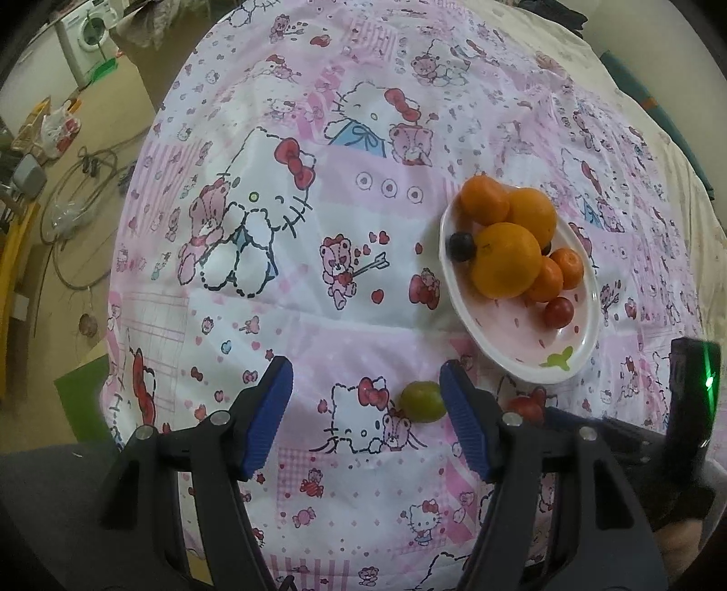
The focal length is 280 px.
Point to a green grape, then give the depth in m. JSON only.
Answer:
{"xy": [422, 401], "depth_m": 0.168}

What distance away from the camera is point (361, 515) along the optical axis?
142 millimetres

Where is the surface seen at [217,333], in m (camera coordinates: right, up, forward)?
(-0.090, -0.025, 0.153)

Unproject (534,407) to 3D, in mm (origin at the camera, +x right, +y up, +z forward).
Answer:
(137, -94, 183)

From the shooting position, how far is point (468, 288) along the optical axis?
212 millimetres

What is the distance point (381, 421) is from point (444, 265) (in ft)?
0.382

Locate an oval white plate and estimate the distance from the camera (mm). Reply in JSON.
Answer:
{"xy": [572, 359], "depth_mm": 196}

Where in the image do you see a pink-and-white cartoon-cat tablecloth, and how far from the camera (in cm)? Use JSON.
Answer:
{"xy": [318, 282], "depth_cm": 18.8}

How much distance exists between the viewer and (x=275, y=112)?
7.92 inches

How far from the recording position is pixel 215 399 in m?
0.144

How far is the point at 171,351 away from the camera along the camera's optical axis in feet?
0.478

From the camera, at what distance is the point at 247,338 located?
16.1 cm

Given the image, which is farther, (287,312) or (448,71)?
(448,71)

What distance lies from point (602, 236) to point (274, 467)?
1.438 feet

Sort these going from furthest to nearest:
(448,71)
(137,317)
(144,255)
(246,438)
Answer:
(448,71), (144,255), (137,317), (246,438)

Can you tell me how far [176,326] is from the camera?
0.495 ft

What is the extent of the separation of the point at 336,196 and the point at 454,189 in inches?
4.39

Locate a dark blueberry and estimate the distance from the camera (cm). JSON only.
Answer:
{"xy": [461, 246], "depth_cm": 20.0}

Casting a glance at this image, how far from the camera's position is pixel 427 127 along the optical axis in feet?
0.823

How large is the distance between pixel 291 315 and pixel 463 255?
5.18 inches

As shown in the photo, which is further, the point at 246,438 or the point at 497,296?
the point at 497,296
